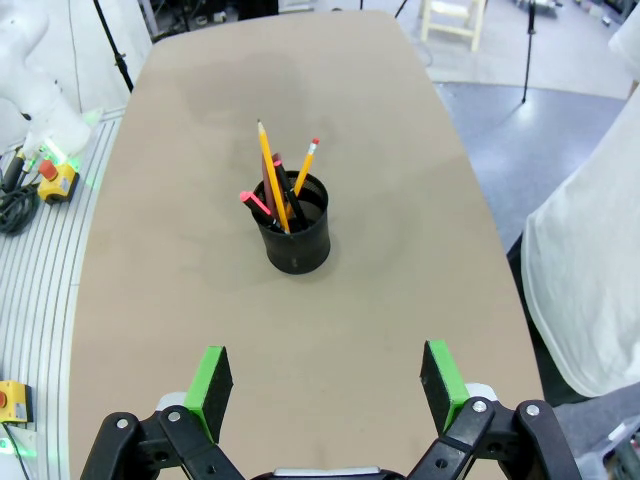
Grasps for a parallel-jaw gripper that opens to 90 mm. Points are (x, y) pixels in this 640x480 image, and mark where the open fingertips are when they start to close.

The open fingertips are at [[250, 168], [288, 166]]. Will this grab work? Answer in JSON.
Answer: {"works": true}

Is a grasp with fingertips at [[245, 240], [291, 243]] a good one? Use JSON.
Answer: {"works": false, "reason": "finger_hits_object"}

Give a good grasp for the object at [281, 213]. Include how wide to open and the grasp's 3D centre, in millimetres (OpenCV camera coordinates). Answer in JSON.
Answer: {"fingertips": [[249, 169], [327, 162]], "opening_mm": 81, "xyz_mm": [-33, -86, 365]}

